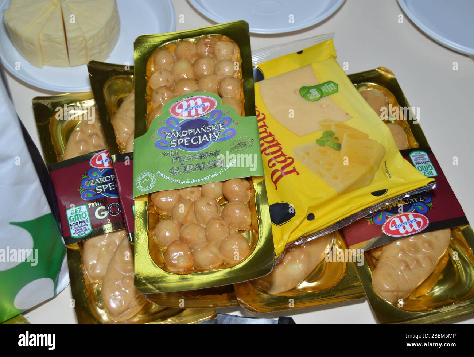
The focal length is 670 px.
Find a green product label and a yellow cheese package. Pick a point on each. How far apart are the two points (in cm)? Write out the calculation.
Green product label: pixel (195, 145), depth: about 54.2 cm
Yellow cheese package: pixel (323, 148), depth: about 58.9 cm
Gap across the image: about 10.8 cm
Depth gap = 58.9 - 54.2 = 4.7 cm
Total distance = sqrt(gap across the image^2 + depth gap^2) = sqrt(10.8^2 + 4.7^2) = 11.8 cm
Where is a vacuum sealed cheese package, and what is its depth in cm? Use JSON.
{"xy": [197, 163], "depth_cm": 53.6}
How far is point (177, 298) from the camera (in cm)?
56.0
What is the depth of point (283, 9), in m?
0.768
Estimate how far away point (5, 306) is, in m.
0.556
